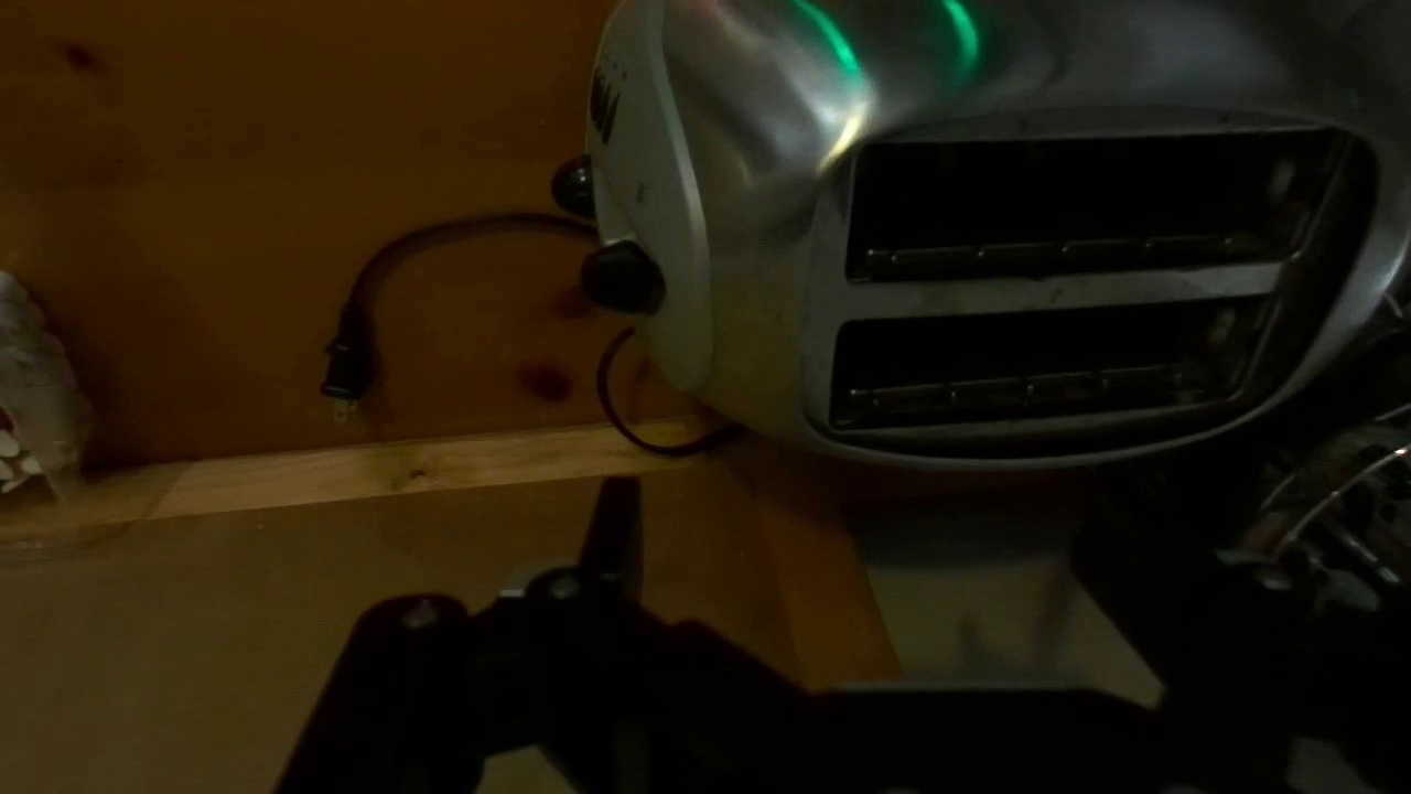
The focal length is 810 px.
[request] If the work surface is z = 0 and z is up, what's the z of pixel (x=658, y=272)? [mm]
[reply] 164 mm
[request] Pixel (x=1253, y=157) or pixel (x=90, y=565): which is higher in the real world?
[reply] pixel (x=1253, y=157)
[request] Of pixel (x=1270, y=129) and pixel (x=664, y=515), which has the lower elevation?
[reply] pixel (x=664, y=515)
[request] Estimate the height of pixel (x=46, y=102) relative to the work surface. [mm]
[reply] 0 mm
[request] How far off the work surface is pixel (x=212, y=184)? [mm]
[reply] 0 mm
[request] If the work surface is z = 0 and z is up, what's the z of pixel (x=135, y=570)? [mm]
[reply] 80 mm
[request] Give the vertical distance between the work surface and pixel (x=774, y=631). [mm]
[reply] 152 mm
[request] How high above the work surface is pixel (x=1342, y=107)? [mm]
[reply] 181 mm
